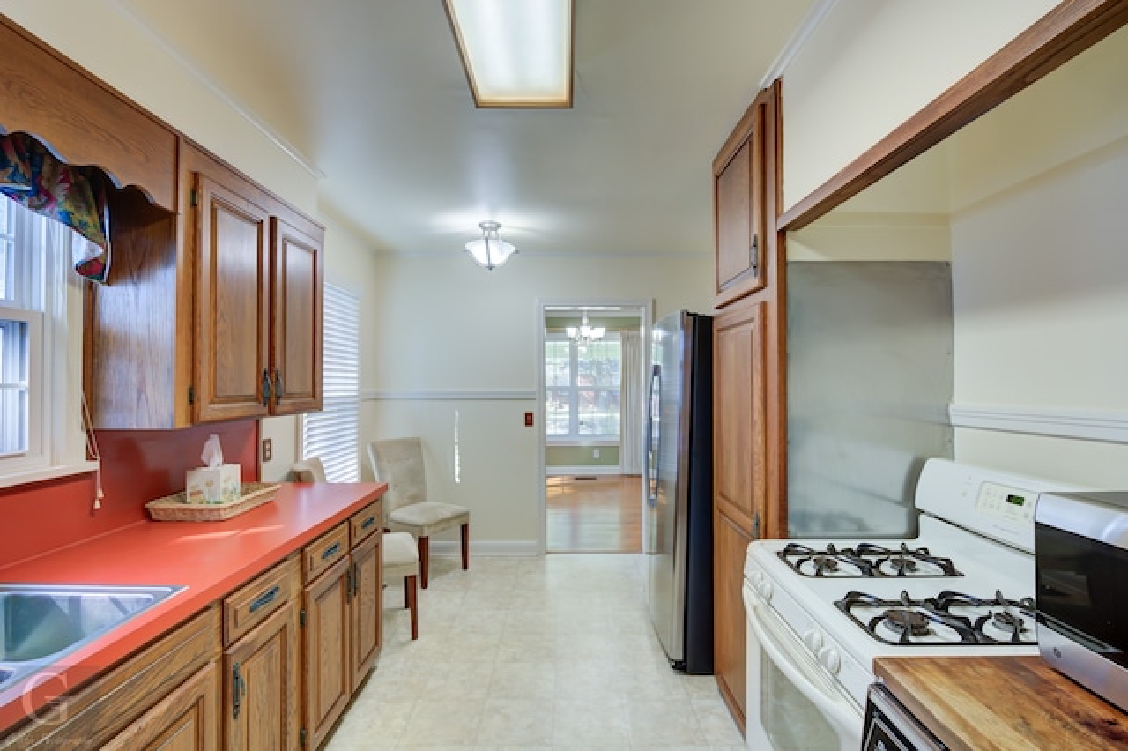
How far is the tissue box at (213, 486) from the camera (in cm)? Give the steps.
Opposite edges: (185, 483), (242, 483)
Actual size ≈ 21.0 cm
Size in the image = 242 - 185 = 57 px
Focal length ≈ 500 px
Distance = focal length · actual size / size in the image = 500 · 21.0 / 57 = 184.2 cm
